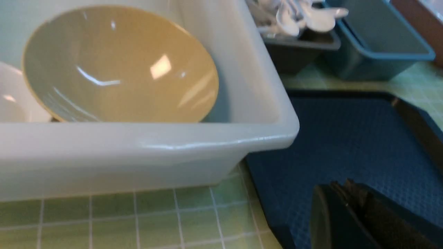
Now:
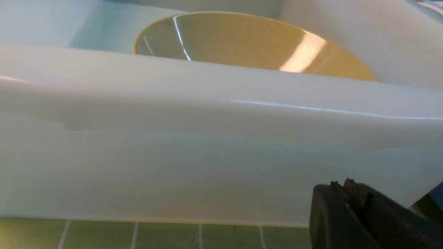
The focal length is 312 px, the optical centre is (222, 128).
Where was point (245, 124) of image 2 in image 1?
[97, 156]
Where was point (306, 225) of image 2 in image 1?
[167, 188]
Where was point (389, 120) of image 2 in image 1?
[183, 147]
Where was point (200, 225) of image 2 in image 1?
[90, 196]
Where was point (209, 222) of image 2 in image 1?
[97, 194]
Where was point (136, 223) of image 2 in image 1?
[42, 201]
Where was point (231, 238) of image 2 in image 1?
[112, 203]
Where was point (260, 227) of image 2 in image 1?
[134, 193]
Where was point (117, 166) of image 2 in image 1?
[20, 176]
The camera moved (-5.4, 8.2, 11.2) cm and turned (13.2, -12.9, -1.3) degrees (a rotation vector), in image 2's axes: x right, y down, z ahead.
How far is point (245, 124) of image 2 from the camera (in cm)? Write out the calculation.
Same point in image 1: (97, 156)
Lens distortion: small
With the camera's turn undone = (97, 156) rotated by (-13.2, 12.9, 1.3) degrees = (168, 225)
Shift in y = 225 - 124 = 101 px
Pixels from centre = 225 - 128 = 97 px
Depth = (focal length * move down - pixels from centre * move ahead) / shift = (312 * 8.2 - 97 * 11.2) / 101 = (2558.4 - 1086.4) / 101 = 1472 / 101 = 14.6 cm
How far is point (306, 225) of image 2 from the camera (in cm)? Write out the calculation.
Same point in image 1: (167, 188)
Lens distortion: small
With the camera's turn undone = (167, 188) rotated by (-13.2, 12.9, 1.3) degrees = (234, 266)
Shift in x = 234 - 306 = -72 px
Pixels from centre = 234 - 222 = 12 px
Depth = (focal length * move right - pixels from centre * move ahead) / shift = (312 * (-5.4) - 12 * 11.2) / (-72) = (-1684.8 - 134.4) / (-72) = -1819.2 / (-72) = 25.3 cm
